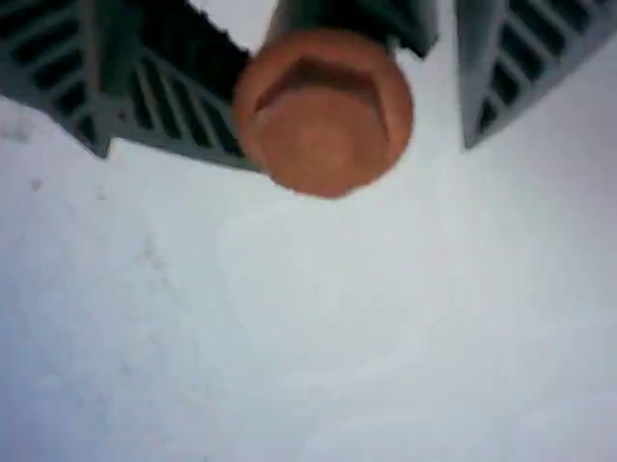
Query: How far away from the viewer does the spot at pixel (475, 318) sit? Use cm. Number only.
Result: 26.3
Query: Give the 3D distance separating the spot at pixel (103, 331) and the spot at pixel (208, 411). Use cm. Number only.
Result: 6.0
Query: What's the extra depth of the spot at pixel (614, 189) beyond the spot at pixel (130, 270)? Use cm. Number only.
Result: 9.1
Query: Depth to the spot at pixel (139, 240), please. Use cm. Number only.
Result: 20.9
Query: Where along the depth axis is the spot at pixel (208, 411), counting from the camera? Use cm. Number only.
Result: 20.4
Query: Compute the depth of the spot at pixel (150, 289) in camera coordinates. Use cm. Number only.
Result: 20.6
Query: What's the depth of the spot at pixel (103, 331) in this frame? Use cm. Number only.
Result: 19.6
